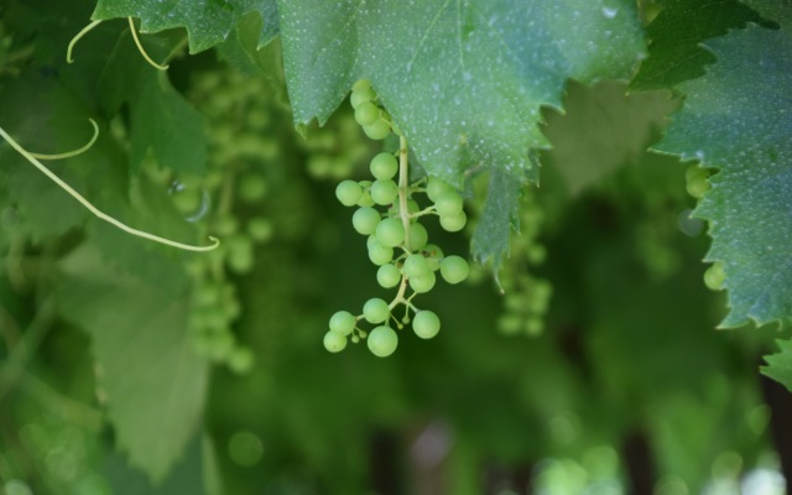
Tell me if the grape cluster near column 225, row 206 would slide into a 100 millimeters opening without touching the sides. Write 1 for yes and 0 for no.
1
How far does the hanging grape bunch near column 396, row 239 lie from the point of view of this shot, in mm?
541 millimeters
Depth to the grape stem near column 404, row 188, please. (in mm)
549 millimeters
Give me the depth of the large grape leaf near column 746, row 166. (in mm)
533 millimeters
